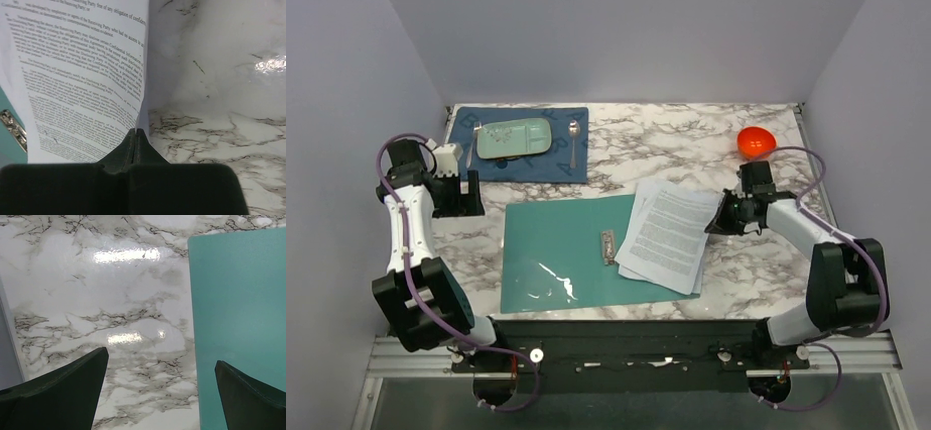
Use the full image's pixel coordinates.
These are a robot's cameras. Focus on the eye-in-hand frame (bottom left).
Ignoring sideways offset, the folder seen at (264, 320) is ahead of the fingertips along the gripper's pointing direction by 12.5 cm.
The folder seen at (264, 320) lies to the gripper's right.
